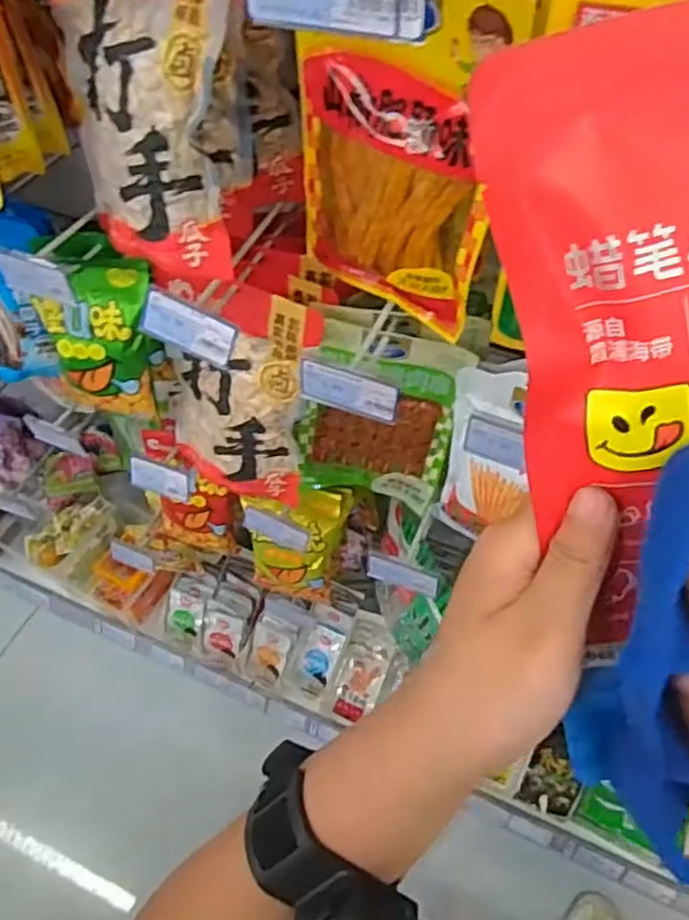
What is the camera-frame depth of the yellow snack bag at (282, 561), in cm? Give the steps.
Edges: (306, 488), (306, 601)
True size parallel to the image plane ≈ 14.1 cm
Apparent size = 601 - 488 = 113 px
Focal length ≈ 710 px
Distance = focal length * true size / apparent size = 710 * 14.1 / 113 = 88.6 cm
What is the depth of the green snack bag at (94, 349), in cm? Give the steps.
Edges: (104, 263), (104, 412)
True size parallel to the image plane ≈ 15.4 cm
Apparent size = 412 - 263 = 149 px
Distance = focal length * true size / apparent size = 710 * 15.4 / 149 = 73.4 cm
